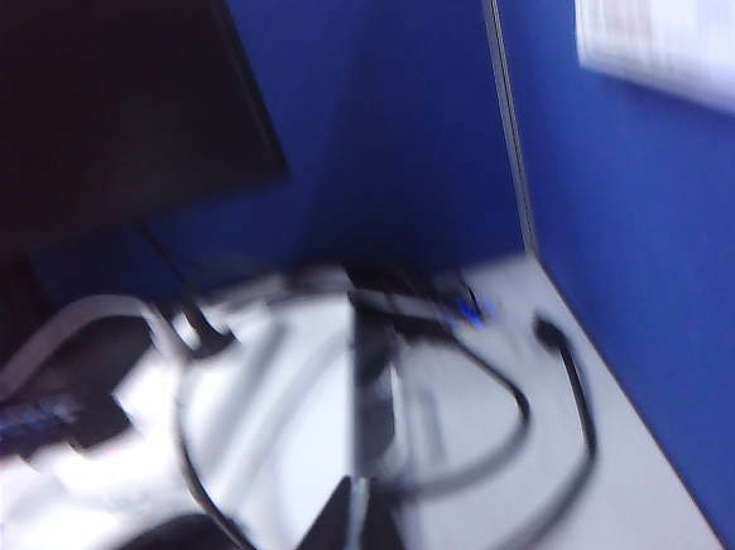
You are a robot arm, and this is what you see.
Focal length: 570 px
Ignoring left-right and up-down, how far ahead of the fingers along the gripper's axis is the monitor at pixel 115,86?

339 mm

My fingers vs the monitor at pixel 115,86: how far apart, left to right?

204 mm left

